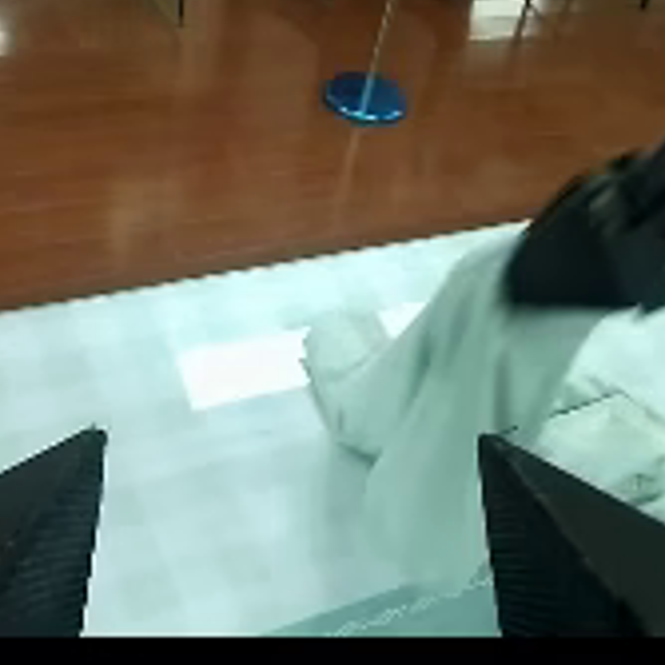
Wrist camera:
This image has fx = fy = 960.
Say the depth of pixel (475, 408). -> Approximately 60.2 cm.
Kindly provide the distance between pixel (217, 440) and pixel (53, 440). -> ~13.7 cm
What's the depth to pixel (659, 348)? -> It's roughly 102.3 cm from the lens.
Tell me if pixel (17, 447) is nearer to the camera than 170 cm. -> Yes
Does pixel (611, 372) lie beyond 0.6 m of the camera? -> Yes
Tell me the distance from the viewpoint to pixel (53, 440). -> 79.5 cm from the camera.
